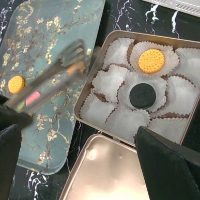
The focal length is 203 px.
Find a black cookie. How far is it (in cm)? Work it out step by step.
Location: (142, 95)
Opposite edges: (129, 96), (155, 96)
Size in the image = 155 − 129 = 26 px
Physical size ≈ 4.5 cm
Depth = focal length × physical size / size in the image = 203 × 4.5 / 26 = 35.1 cm
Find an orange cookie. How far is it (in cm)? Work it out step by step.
Location: (152, 60)
Opposite edges: (138, 61), (165, 61)
Size in the image = 165 − 138 = 27 px
Physical size ≈ 4.7 cm
Depth = focal length × physical size / size in the image = 203 × 4.7 / 27 = 35.3 cm
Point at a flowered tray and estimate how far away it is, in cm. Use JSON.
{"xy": [45, 30], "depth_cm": 54.1}
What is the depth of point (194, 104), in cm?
27.9
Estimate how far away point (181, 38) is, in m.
0.372
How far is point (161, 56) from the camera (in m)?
0.365
